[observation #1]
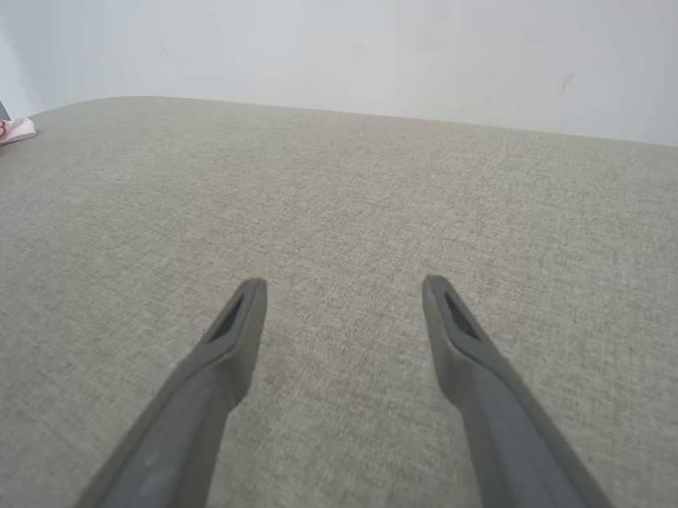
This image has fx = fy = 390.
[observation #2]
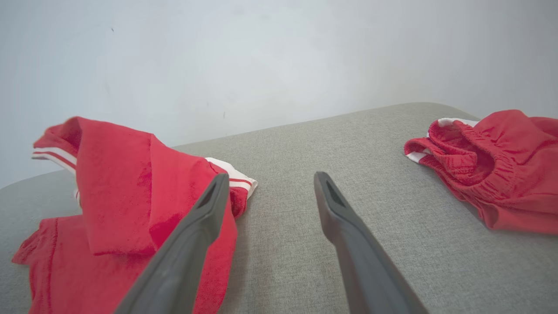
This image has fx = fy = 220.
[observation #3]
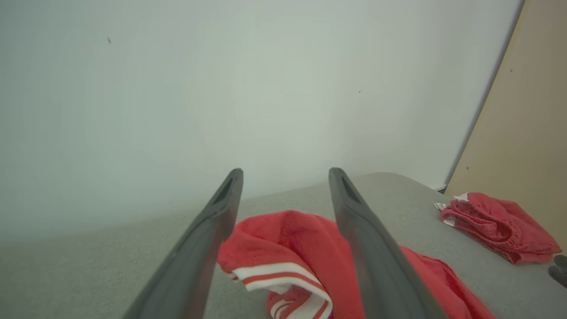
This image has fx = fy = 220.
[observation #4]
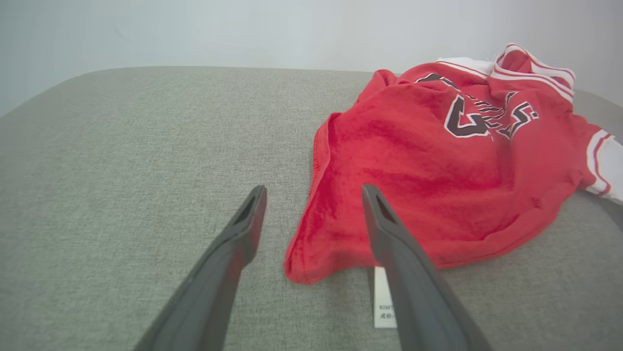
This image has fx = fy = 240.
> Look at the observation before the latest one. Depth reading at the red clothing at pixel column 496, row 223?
34.6 cm
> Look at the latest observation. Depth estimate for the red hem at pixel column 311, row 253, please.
14.0 cm
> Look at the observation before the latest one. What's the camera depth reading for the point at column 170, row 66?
38.6 cm
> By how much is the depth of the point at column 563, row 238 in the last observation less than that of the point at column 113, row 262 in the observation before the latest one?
6.2 cm
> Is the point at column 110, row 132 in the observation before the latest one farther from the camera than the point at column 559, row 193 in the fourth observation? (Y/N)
Y
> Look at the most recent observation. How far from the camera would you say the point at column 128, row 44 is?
49.4 cm
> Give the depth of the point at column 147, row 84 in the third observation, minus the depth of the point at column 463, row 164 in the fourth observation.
19.8 cm
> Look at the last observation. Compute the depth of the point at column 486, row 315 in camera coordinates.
13.7 cm
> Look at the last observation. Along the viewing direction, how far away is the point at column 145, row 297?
12.9 cm
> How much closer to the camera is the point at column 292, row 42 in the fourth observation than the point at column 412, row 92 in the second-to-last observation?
22.0 cm
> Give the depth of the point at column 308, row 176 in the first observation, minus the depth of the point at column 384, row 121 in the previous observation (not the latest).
-52.0 cm
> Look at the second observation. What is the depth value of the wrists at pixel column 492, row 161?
18.7 cm
